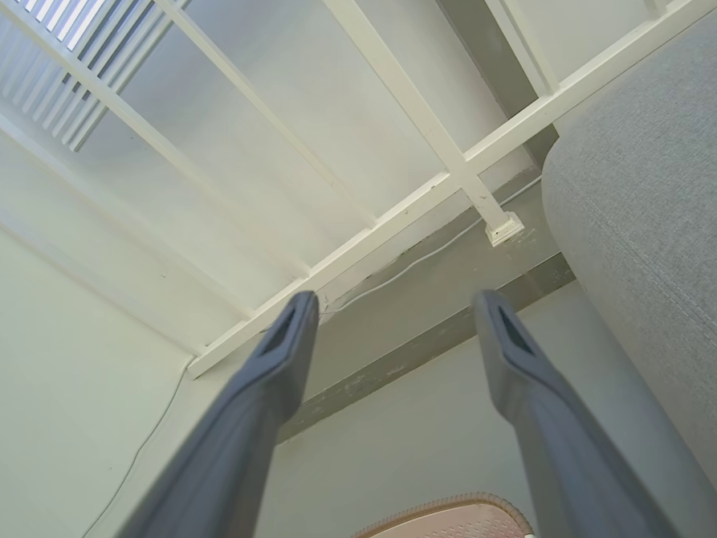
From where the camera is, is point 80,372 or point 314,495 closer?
point 314,495

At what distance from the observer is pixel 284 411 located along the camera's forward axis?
8.5cm

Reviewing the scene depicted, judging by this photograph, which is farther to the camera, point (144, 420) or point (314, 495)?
point (144, 420)

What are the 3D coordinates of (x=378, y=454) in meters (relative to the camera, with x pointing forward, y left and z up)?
(0.739, -0.039, -0.352)

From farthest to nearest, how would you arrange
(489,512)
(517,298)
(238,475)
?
(517,298) > (489,512) > (238,475)

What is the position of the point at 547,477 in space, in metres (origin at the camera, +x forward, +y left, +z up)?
(0.062, -0.031, -0.035)

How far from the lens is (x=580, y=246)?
0.349m

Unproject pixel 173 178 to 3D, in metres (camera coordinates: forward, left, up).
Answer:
(0.995, 0.457, 0.223)

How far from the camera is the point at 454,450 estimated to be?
62.8 cm

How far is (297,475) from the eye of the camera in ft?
2.820

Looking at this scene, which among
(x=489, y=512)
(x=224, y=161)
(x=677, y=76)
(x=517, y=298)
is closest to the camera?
(x=677, y=76)

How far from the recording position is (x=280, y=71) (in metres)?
0.861

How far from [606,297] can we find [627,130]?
0.146 m

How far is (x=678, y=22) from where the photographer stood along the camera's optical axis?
0.554 metres

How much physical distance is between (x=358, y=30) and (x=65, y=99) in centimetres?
57.2

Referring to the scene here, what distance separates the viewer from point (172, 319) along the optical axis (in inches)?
39.61

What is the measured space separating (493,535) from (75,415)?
0.923 metres

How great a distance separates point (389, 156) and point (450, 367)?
1.701ft

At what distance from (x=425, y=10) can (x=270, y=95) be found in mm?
375

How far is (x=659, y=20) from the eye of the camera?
22.04 inches

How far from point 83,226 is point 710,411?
3.578 ft

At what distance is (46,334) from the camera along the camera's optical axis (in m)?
0.873

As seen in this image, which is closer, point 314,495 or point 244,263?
point 314,495
